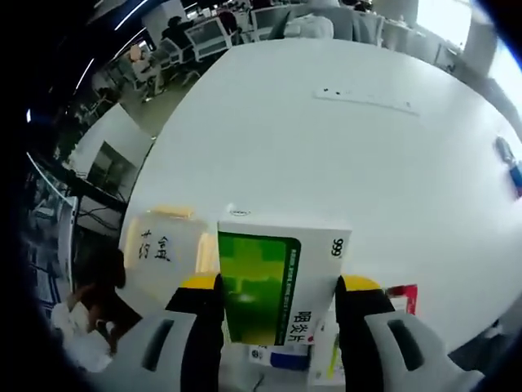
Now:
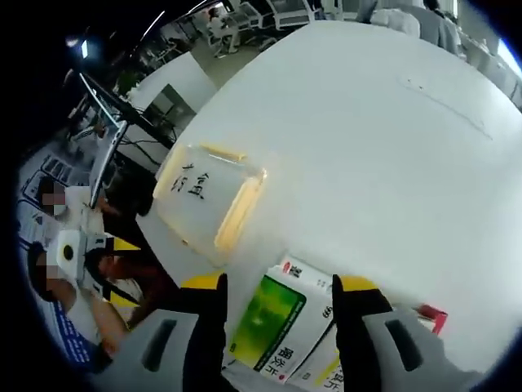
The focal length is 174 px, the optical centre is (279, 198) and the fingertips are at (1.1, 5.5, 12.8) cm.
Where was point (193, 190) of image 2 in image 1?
[159, 255]
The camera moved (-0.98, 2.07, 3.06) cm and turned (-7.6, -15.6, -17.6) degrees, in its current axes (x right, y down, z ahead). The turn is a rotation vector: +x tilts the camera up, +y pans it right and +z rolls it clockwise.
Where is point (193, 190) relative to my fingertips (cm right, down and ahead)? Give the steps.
In image 1: (159, 255)
Lens distortion: too large to triangulate
Estimated depth ≈ 28.7 cm
Right of the camera ≈ -15.6 cm
Down from the camera ≈ -1.5 cm
Offset = (right, down, depth) − fingertips = (-15.6, -1.5, 28.7) − (1.1, 5.5, 12.8) = (-16.7, -7.0, 15.9) cm
If I closed now, would that point be between the fingertips? no
